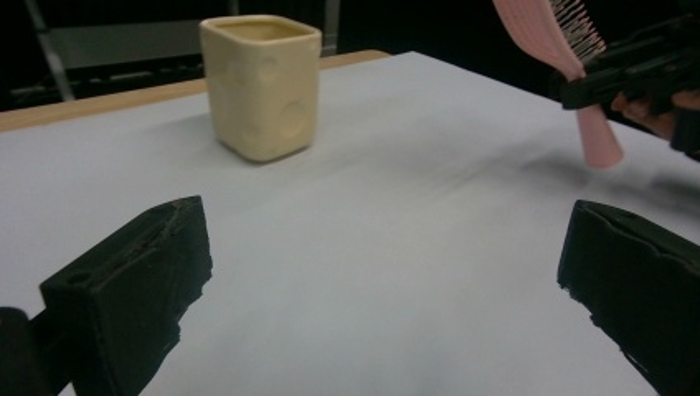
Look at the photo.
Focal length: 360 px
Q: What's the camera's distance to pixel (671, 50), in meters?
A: About 0.285 m
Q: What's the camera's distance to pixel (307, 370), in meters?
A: About 0.188 m
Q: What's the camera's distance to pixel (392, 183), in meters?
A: About 0.335 m
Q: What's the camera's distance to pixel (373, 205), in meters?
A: About 0.306 m
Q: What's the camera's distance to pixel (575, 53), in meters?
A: About 0.288 m
